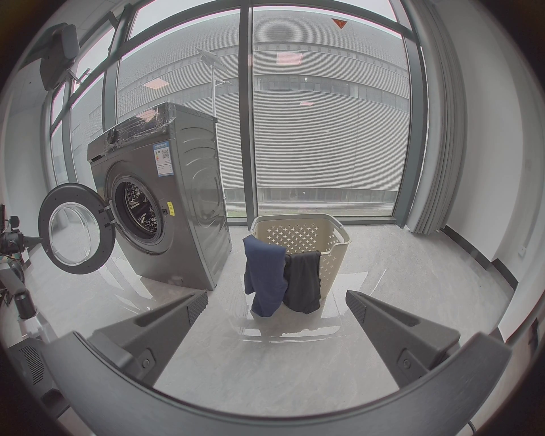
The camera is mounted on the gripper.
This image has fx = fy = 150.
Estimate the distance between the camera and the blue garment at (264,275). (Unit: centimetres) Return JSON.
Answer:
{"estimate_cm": 46.2}
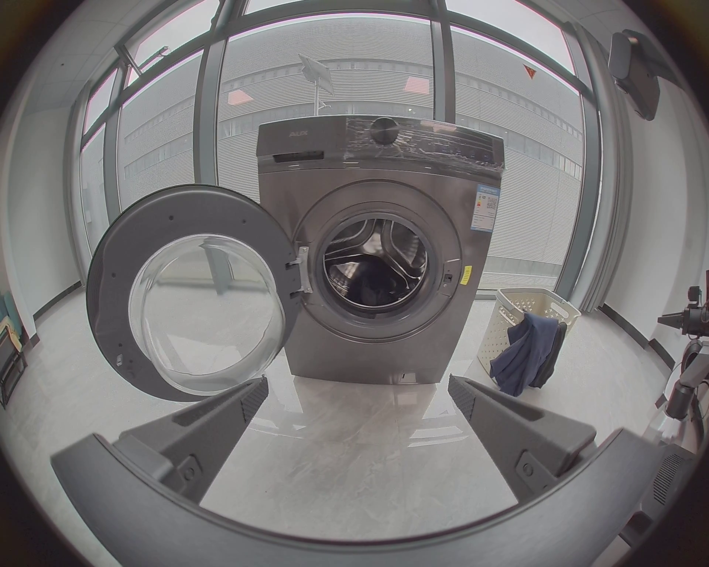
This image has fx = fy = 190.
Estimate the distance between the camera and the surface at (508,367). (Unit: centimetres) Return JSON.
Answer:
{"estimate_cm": 54.7}
